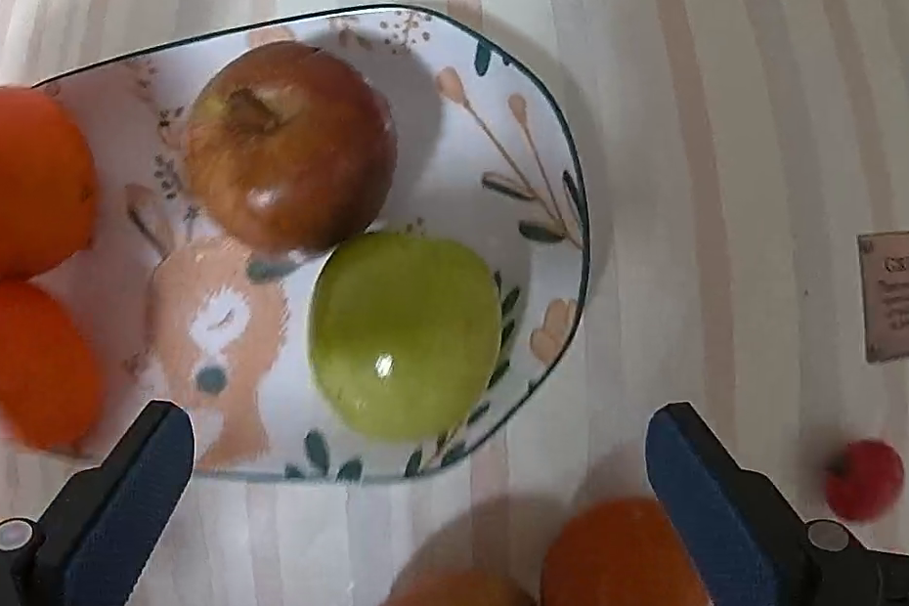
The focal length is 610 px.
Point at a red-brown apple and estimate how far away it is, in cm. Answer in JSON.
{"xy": [288, 145], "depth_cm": 15.8}
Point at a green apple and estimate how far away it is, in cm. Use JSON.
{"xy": [408, 335], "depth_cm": 15.1}
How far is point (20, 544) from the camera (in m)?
0.06
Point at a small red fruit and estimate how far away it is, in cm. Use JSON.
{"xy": [865, 479], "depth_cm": 15.2}
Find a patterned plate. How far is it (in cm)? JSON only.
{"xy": [547, 124], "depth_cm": 18.3}
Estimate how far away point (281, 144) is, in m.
0.16
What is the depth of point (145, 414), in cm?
9.9
